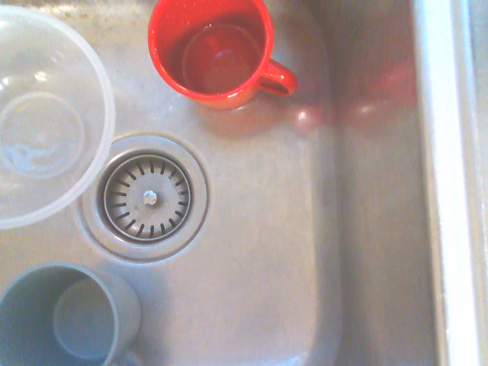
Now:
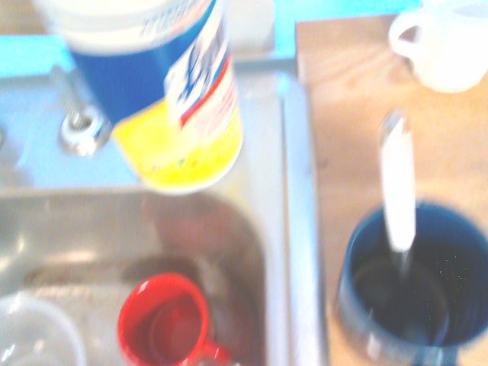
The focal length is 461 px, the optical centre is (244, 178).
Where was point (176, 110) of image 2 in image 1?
out of view
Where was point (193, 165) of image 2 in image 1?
out of view
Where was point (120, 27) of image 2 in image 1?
out of view
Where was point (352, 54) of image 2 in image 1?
out of view
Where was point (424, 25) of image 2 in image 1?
out of view
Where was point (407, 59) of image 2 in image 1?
out of view
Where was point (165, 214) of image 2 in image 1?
out of view
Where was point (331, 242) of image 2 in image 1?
out of view
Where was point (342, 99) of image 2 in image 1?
out of view
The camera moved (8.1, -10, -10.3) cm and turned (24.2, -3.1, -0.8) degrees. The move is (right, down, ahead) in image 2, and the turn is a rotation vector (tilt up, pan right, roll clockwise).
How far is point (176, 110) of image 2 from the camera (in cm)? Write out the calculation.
Match in image 1: out of view, so can't triangulate
Depth by eye: about 29.1 cm
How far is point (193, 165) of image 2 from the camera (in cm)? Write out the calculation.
Match in image 1: out of view, so can't triangulate
Depth by eye: about 34.4 cm
